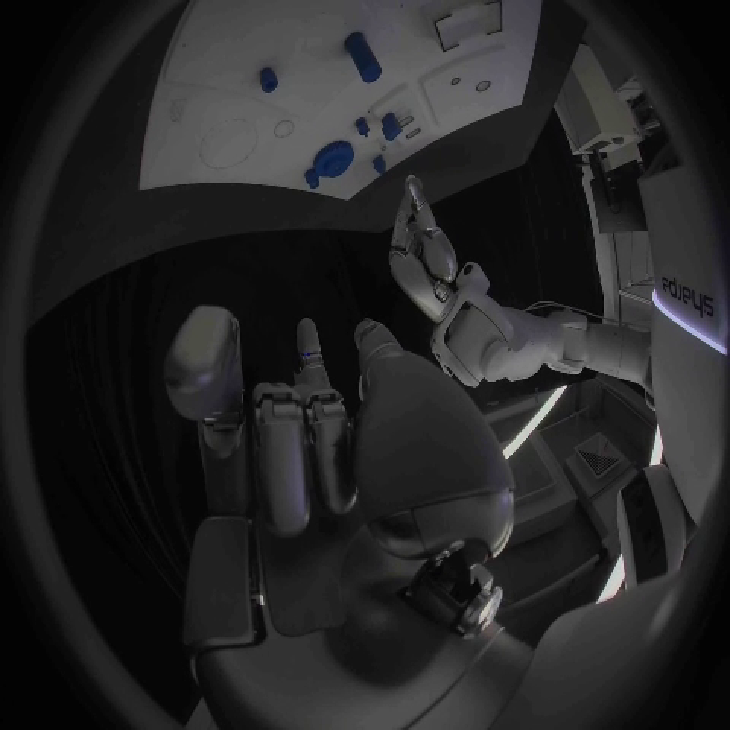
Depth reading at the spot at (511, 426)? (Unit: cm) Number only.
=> 222.5
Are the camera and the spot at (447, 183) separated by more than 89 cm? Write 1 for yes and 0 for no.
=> 0
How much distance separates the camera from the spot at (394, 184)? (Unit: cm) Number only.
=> 42.0
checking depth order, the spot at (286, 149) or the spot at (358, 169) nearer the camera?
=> spot at (286, 149)
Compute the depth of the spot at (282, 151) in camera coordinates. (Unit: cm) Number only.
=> 19.1
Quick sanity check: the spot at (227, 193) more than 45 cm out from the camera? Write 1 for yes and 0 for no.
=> 0
